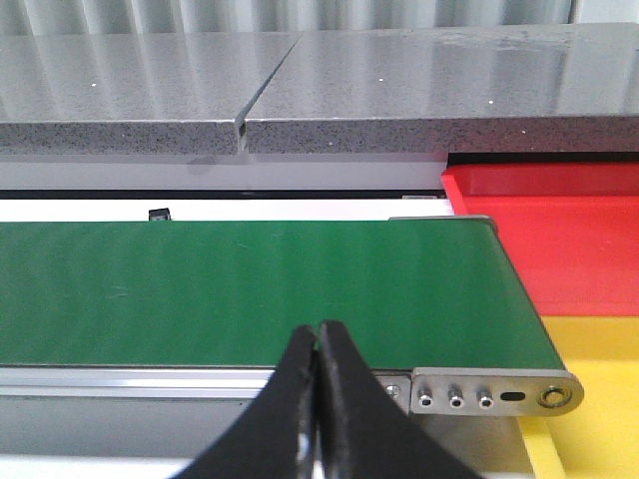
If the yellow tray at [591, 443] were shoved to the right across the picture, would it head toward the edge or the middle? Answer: The edge.
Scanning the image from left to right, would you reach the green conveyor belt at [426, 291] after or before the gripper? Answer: After.
